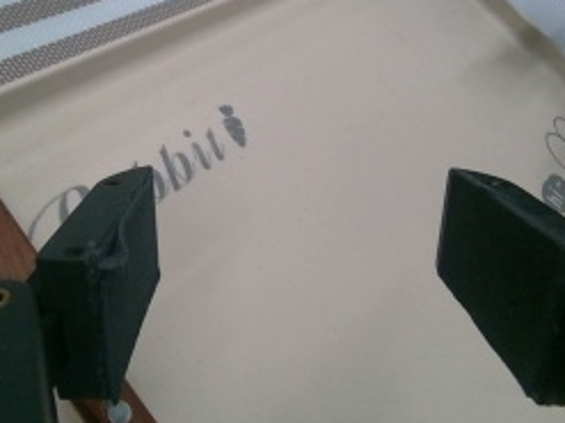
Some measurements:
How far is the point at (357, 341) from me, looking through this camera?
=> 18.2cm.
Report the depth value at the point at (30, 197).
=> 15.1cm.
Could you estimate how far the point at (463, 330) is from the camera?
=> 20.7cm.
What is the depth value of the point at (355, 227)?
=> 20.7cm.
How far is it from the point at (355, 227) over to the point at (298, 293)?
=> 4.3cm.
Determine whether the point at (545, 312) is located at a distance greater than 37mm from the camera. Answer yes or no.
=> Yes.
